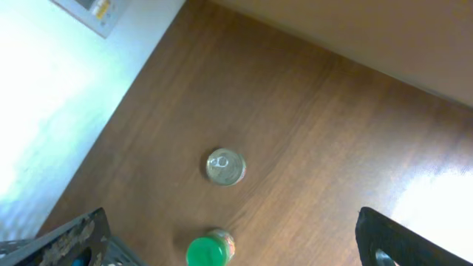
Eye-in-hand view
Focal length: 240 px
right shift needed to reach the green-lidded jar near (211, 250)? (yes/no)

no

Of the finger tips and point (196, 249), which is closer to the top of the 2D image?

the finger tips

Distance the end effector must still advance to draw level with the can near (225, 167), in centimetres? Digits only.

33.3

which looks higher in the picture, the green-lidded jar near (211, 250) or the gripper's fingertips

the gripper's fingertips

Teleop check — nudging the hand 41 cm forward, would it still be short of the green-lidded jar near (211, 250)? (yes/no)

no

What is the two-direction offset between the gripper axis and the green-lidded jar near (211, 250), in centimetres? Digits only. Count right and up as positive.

-4.1, -27.7

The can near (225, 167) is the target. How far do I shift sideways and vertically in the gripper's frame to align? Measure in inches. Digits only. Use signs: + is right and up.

-0.8, -7.5

